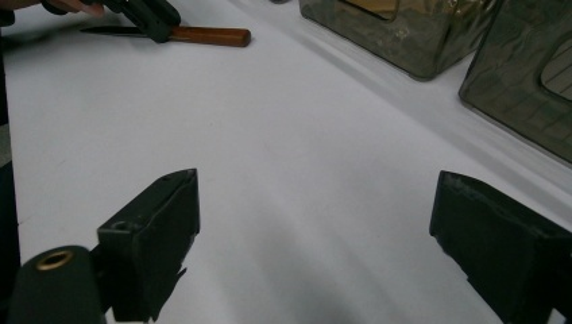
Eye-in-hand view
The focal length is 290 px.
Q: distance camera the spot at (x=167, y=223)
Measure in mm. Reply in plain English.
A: Approximately 71 mm.
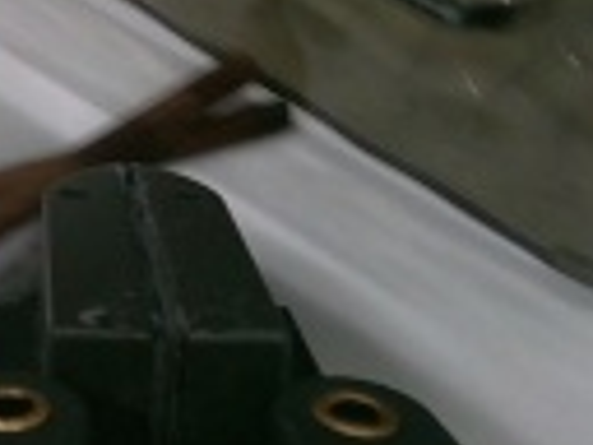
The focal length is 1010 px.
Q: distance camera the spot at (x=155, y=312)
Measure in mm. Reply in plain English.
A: Approximately 75 mm.
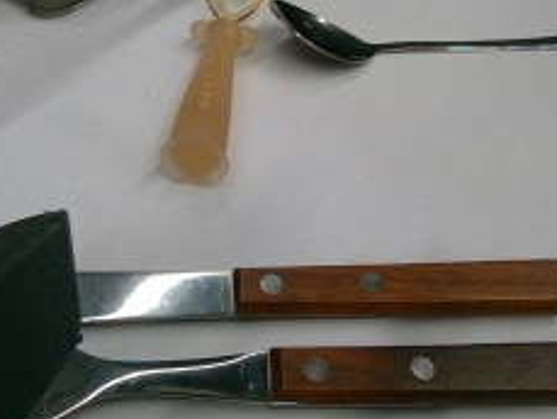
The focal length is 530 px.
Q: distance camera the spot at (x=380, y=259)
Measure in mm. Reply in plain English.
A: Approximately 163 mm.
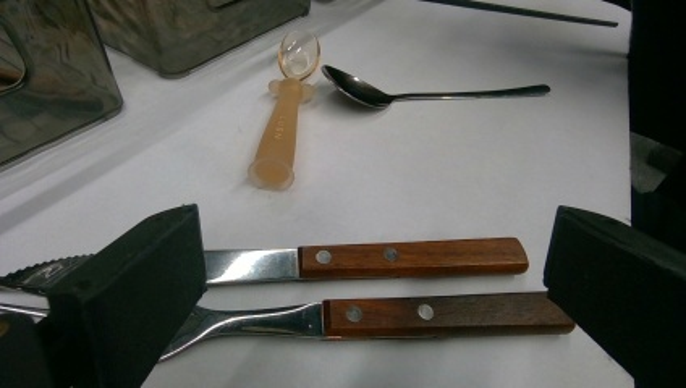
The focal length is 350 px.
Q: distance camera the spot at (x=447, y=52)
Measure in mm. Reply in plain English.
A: Approximately 292 mm.
